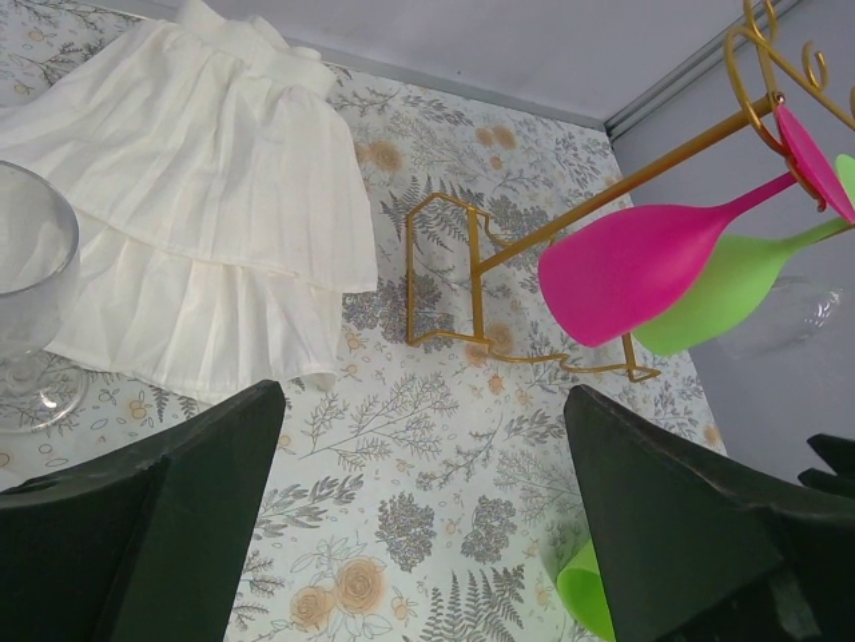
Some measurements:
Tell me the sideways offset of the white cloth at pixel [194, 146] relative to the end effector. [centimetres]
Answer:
The side-to-side move that centers the gripper on the white cloth at pixel [194, 146] is 18.1 cm to the left.
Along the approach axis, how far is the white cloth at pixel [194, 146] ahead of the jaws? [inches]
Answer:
Along the tool axis, the white cloth at pixel [194, 146] sits beyond the tool tip by 11.3 in.
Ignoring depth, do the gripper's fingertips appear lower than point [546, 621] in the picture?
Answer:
No.
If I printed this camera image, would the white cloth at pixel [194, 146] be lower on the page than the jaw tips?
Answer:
No.
